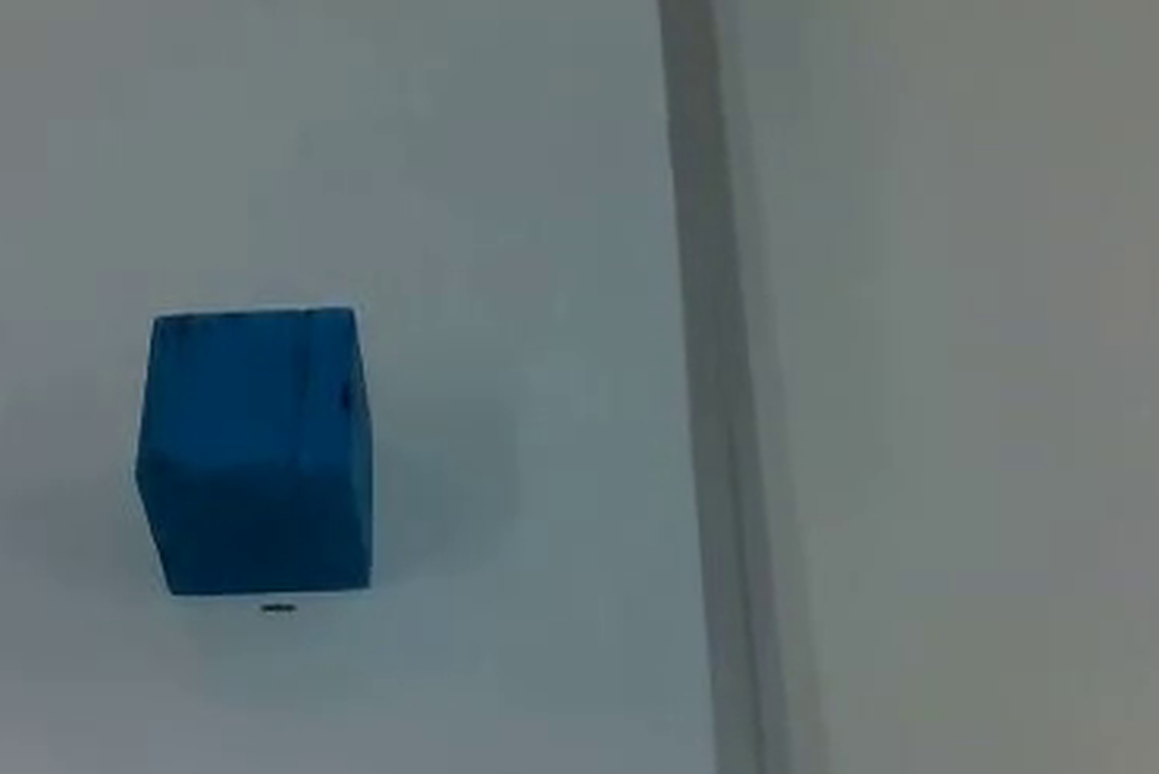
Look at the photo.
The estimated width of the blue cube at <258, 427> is 0.051 metres.
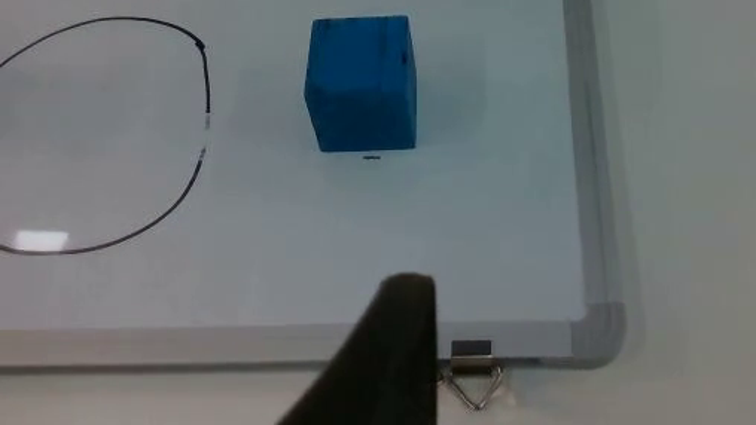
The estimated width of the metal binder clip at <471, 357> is 0.024 metres.
